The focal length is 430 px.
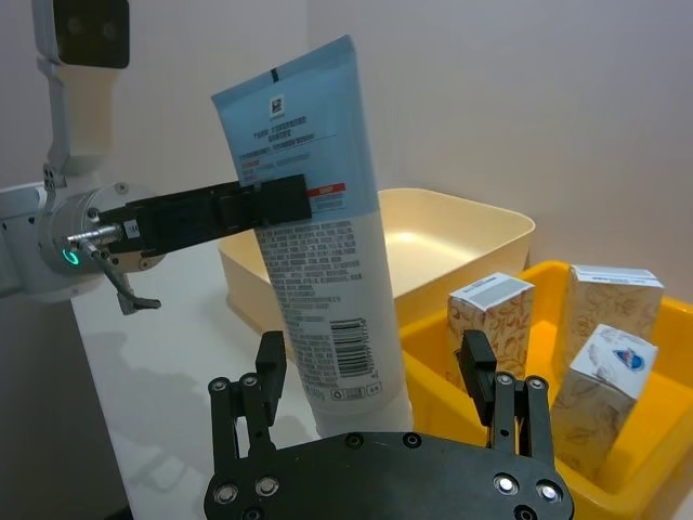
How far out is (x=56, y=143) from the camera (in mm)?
259

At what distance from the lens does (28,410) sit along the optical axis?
2.455 ft

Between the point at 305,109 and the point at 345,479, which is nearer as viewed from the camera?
the point at 345,479

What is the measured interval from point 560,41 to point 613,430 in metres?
0.407

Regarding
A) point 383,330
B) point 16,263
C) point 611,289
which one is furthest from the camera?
point 611,289

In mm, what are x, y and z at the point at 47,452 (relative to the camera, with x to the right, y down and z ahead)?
(-568, 363, 794)

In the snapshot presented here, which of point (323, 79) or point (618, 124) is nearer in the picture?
point (323, 79)

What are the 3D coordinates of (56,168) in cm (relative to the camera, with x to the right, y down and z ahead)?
(-18.6, -5.8, 26.9)

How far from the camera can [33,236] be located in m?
0.275

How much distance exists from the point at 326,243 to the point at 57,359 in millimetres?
791

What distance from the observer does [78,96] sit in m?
0.244

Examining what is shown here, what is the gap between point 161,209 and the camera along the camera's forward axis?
0.170 m

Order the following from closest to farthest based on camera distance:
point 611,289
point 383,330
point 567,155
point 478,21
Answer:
point 383,330
point 611,289
point 567,155
point 478,21

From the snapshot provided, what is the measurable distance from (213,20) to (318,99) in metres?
0.657

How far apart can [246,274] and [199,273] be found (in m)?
0.184

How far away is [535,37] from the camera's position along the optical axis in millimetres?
475

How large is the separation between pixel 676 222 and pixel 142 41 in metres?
0.731

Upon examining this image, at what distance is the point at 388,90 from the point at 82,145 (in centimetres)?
53.1

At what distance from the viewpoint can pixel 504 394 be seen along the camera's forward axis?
140 mm

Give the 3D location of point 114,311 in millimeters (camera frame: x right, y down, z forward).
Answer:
(-281, 62, 506)

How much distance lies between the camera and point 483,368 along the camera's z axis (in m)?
0.155

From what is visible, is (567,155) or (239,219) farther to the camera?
(567,155)

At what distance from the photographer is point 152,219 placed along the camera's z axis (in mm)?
171
